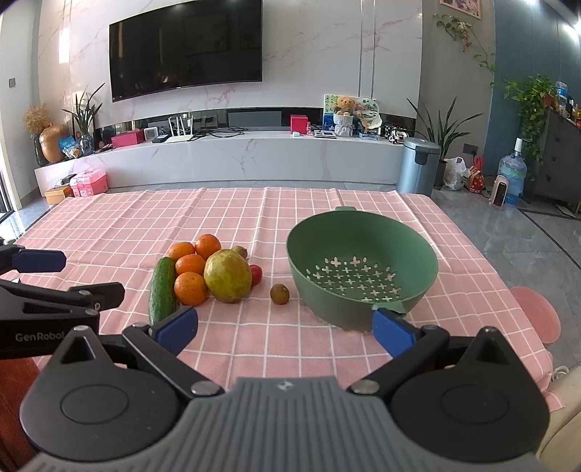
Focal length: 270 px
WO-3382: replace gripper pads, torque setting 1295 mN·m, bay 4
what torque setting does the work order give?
1295 mN·m
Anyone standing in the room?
No, nobody in view
Estimate how far from the lens the cucumber near (x=163, y=290) is. Give it in meters. Just the number.
0.32
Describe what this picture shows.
A gripper reaches over a table with a pink striped cloth holding a group of fruit, a cucumber and a green colander, with a wall-mounted TV in the room behind.
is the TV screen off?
Yes, it's dark
